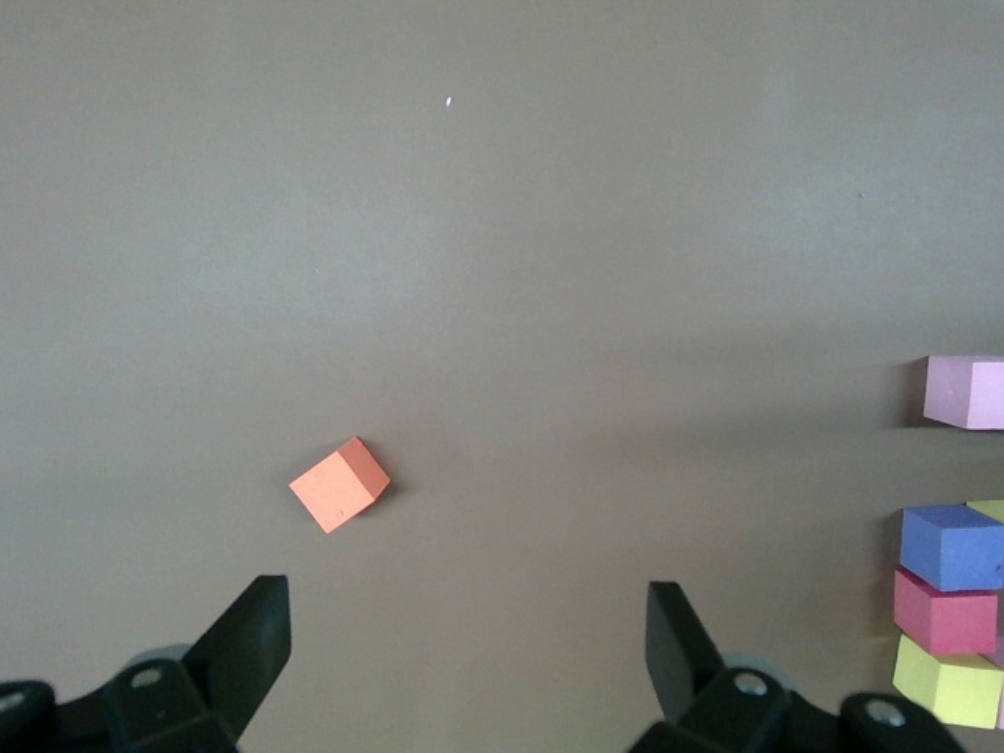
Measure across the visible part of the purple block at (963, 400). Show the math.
Physical span ≈ 6.3 cm
Opposite edges: (963, 356), (963, 427)
Apparent span = 427 - 356 = 71 px
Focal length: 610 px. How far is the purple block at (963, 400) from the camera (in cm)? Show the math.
Distance from the camera = focal length × physical span / apparent span = 610 × 6.3 / 71 = 54.1 cm
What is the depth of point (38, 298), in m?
0.621
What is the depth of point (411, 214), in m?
0.595
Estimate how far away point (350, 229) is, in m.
0.599
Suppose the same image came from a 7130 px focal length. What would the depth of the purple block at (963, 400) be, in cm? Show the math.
Distance from the camera = focal length × physical span / apparent span = 7130 × 6.3 / 71 = 632.7 cm
